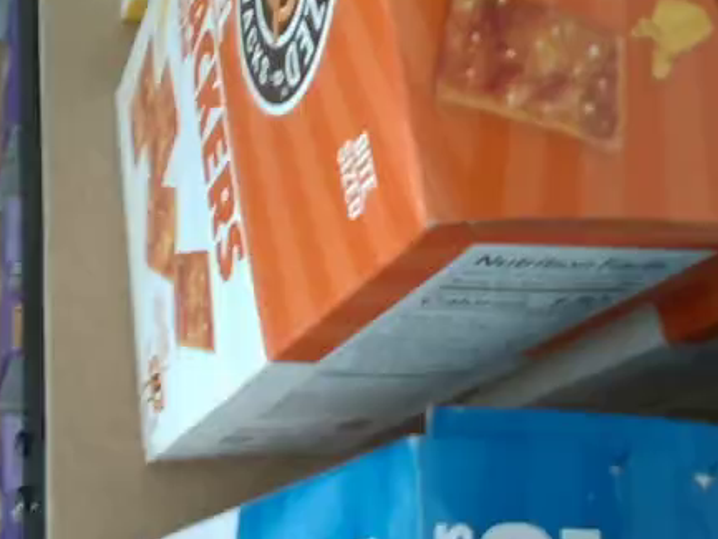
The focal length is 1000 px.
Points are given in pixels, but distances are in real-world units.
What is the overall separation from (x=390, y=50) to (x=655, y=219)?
0.167ft

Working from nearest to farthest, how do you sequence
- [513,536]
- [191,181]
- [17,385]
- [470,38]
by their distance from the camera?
[513,536]
[470,38]
[191,181]
[17,385]

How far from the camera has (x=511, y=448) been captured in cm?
13.4

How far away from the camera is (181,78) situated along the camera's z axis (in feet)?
0.904

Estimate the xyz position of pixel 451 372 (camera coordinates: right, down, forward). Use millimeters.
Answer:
(23, 25, 247)

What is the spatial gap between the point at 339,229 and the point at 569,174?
43 mm

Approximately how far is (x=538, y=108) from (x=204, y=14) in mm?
119

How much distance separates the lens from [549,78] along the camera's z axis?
166 mm

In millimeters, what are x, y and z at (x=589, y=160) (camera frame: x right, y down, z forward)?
(37, -18, 163)

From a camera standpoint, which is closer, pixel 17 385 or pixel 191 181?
pixel 191 181

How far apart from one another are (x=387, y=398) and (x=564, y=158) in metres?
0.124

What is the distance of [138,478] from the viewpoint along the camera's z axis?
0.328m

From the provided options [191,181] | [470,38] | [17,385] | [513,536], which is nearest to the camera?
[513,536]

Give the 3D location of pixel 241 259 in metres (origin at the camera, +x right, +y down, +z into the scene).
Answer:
(-0.027, -0.002, 0.231)

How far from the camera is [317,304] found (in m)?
0.192

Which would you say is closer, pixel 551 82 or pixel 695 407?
pixel 551 82

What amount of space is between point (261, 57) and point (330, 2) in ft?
0.119

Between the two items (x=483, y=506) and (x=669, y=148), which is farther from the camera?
(x=669, y=148)

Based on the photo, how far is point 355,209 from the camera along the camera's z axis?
0.174m

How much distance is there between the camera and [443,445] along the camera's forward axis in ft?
0.431

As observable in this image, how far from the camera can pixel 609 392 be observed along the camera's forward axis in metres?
0.321

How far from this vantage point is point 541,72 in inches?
6.53
